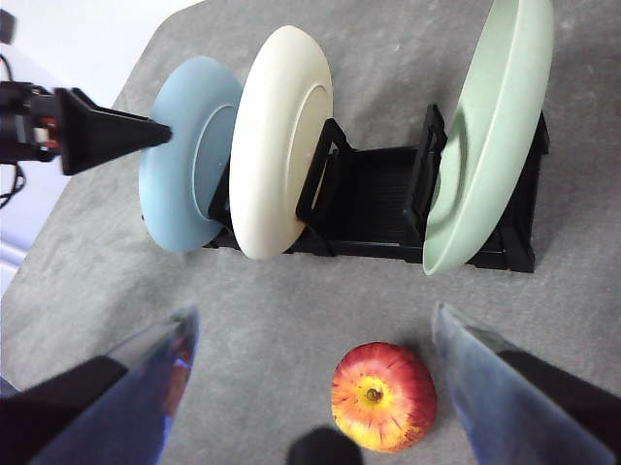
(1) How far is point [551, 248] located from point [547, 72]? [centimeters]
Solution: Around 15.8 centimeters, point to point.
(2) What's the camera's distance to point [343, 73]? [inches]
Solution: Maybe 21.9 inches.
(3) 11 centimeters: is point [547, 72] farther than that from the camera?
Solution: yes
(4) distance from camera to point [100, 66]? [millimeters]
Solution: Somewhere near 1215 millimeters.
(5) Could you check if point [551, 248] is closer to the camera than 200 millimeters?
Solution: no
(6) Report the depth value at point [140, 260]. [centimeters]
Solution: Depth: 60.5 centimeters.
